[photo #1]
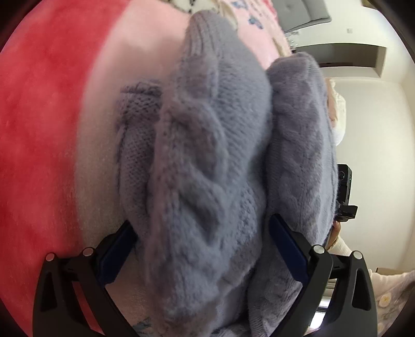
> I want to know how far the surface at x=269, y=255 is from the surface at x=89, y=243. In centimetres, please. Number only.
11.8
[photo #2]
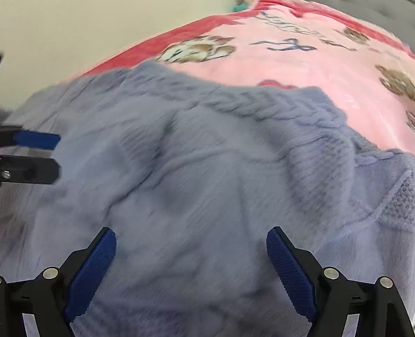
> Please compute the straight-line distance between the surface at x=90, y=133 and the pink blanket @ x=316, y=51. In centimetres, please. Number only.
55.6
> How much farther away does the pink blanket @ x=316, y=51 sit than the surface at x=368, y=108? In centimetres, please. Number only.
18.1
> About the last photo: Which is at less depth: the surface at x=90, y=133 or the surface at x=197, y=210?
surface at x=197, y=210
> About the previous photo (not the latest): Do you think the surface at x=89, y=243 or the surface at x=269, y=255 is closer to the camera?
surface at x=89, y=243
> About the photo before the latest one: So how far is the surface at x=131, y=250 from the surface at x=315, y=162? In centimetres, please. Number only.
13.2
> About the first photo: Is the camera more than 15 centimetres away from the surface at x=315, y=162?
no
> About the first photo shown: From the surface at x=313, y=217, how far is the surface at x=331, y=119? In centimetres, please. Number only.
55.2
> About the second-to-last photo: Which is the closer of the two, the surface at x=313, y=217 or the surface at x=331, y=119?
surface at x=313, y=217
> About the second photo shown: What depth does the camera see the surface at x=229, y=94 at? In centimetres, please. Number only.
22.5
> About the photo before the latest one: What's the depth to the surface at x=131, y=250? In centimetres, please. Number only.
8.7
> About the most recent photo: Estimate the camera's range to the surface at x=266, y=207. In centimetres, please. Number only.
15.3
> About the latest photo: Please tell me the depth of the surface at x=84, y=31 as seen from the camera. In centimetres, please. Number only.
55.2
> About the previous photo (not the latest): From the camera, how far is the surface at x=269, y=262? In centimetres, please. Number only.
9.8
